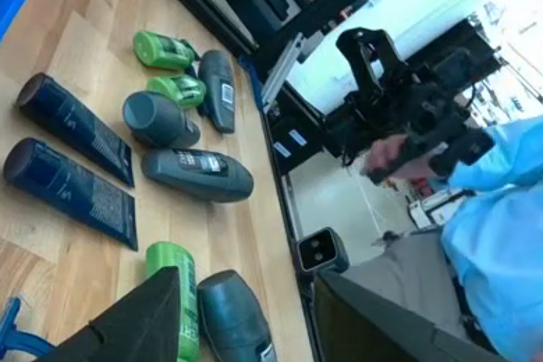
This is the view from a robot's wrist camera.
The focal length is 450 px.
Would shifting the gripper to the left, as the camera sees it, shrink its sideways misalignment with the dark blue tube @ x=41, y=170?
yes
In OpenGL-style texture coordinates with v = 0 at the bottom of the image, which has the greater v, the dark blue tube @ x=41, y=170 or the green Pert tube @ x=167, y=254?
the dark blue tube
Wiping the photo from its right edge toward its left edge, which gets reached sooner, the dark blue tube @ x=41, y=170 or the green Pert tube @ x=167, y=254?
the green Pert tube
